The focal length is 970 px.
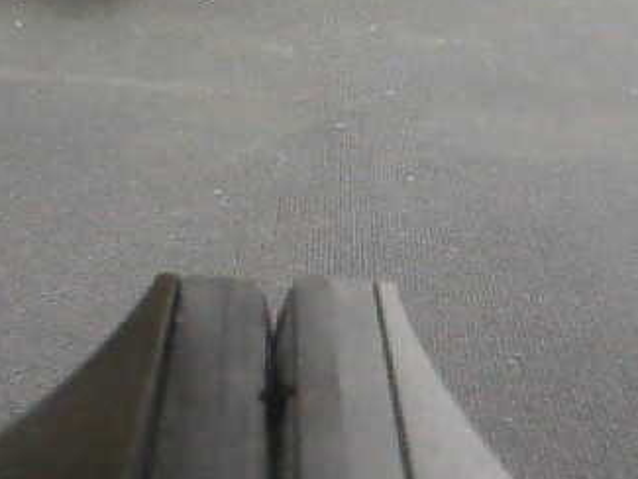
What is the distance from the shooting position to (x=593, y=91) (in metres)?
0.64

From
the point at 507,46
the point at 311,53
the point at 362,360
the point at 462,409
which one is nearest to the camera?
the point at 362,360

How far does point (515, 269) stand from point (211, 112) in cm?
20.9

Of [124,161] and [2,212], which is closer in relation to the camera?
[2,212]

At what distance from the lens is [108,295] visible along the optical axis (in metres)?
0.36

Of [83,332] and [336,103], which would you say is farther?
[336,103]

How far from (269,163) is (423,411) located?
1.309ft

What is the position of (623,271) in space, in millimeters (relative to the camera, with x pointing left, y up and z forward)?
(-127, -13, 423)

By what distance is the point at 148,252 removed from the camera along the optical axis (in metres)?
0.40

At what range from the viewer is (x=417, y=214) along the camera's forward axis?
1.477ft

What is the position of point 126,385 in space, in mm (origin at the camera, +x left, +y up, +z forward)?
(18, -13, 90)

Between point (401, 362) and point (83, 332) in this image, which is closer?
point (401, 362)

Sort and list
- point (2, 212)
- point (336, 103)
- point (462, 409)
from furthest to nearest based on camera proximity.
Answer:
point (336, 103) → point (2, 212) → point (462, 409)

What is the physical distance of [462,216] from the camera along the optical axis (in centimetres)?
45.3

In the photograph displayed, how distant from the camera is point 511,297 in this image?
395mm

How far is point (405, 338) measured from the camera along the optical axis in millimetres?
104

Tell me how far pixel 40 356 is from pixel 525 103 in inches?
14.75

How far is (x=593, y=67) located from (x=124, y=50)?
1.061 feet

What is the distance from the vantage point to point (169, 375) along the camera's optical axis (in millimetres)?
93

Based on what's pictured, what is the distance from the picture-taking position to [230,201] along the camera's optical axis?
443mm

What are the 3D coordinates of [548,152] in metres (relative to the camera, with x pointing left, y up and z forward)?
(-0.125, 0.048, 0.536)

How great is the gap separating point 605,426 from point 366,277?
0.11m
